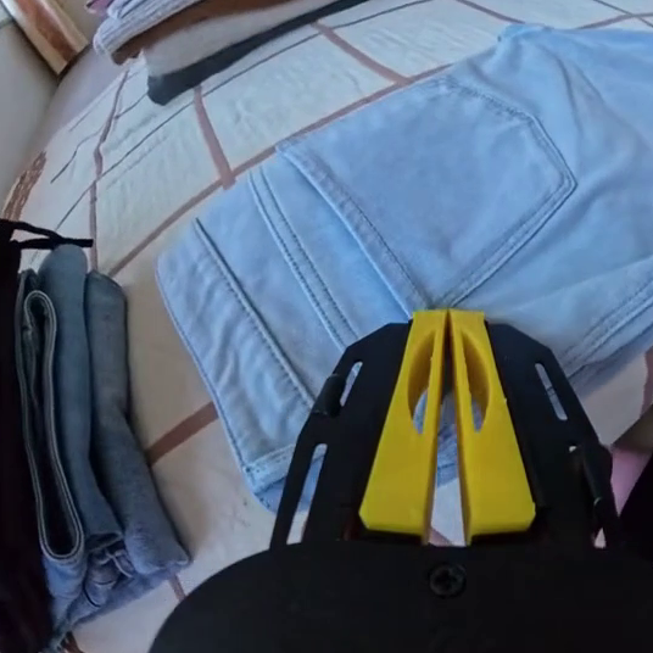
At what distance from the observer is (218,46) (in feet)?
1.576

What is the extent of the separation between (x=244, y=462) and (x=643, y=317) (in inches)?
10.91

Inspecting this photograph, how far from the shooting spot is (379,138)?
0.829ft

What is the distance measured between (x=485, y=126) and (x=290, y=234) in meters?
0.187

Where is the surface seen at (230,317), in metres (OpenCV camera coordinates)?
(-0.066, -0.006, 0.238)

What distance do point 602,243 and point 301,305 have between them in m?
0.221

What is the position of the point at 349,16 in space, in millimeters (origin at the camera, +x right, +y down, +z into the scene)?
(-5, -543, 464)

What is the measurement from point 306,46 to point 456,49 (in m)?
0.249

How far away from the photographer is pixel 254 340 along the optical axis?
0.226 meters

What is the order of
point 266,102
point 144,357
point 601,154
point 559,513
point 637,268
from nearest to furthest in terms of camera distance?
point 559,513 → point 637,268 → point 601,154 → point 144,357 → point 266,102

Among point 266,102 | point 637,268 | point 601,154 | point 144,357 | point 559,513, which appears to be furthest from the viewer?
point 266,102

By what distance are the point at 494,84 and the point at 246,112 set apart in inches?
13.16

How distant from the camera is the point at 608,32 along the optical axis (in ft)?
0.741

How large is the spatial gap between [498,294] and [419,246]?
2.39 inches

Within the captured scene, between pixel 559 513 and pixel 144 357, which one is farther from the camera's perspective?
pixel 144 357

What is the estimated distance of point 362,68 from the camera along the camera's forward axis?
0.384m

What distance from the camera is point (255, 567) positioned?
55 millimetres

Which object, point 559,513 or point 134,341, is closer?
point 559,513

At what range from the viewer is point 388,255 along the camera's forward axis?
0.217 m

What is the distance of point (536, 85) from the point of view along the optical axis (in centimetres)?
23.8

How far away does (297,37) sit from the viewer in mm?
479

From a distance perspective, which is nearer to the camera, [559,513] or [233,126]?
[559,513]

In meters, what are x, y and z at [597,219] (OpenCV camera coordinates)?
(0.196, -0.082, 0.191)
